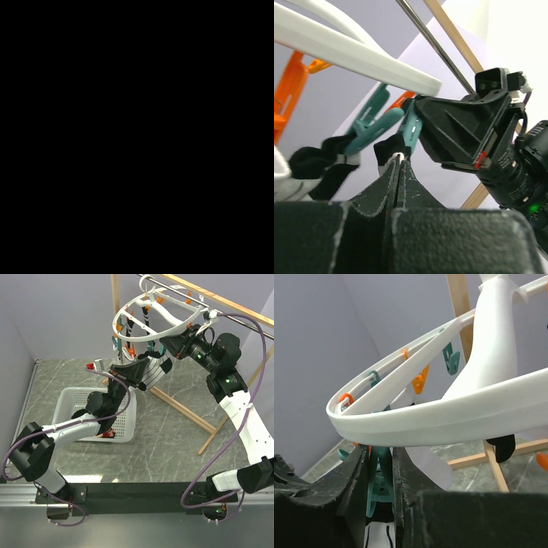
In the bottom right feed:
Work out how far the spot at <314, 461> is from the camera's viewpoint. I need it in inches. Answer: 35.0
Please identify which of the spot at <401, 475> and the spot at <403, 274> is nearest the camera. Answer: spot at <401, 475>
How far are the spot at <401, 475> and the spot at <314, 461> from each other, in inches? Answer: 34.8
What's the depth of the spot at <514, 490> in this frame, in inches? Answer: 22.6
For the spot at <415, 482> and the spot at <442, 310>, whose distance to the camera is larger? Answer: spot at <442, 310>
